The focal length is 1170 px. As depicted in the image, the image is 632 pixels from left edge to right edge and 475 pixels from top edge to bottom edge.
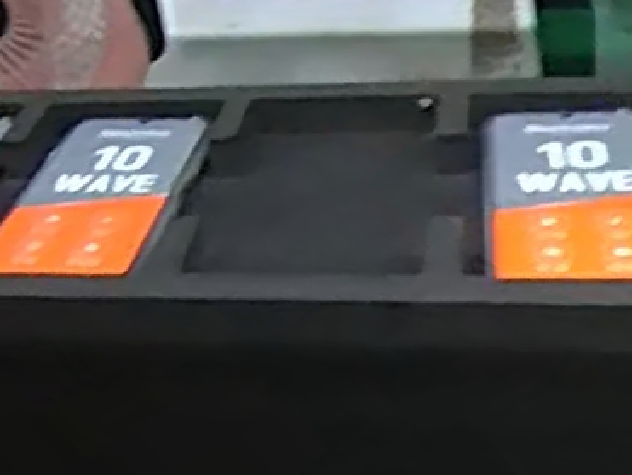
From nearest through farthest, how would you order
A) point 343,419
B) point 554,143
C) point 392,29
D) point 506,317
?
point 506,317 < point 343,419 < point 554,143 < point 392,29

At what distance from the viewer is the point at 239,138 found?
24.68 inches

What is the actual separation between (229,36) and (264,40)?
1.66 inches

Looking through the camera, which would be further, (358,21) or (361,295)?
(358,21)

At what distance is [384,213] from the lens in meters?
0.579

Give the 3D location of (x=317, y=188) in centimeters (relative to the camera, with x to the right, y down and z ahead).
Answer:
(0.1, -2.5, 60.7)

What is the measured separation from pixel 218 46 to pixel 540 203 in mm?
733

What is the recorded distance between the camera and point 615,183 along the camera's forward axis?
548 millimetres

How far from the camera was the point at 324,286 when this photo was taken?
1.537ft

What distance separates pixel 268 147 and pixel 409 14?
0.632 m

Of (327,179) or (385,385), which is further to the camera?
(327,179)

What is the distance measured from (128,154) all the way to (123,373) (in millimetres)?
155

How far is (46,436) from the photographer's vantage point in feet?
1.728

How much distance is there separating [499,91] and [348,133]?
3.21 inches

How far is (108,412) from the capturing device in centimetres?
51.2

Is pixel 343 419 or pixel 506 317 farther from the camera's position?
pixel 343 419

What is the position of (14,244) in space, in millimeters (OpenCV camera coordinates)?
(-140, 3, 537)

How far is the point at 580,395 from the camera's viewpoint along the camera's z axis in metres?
0.481

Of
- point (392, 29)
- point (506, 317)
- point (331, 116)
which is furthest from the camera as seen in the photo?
point (392, 29)

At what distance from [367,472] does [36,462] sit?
6.10 inches

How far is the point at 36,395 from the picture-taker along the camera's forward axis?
0.508m

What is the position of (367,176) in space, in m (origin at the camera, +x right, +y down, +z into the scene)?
(0.026, -0.031, 0.603)

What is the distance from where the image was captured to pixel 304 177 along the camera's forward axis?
61.5cm
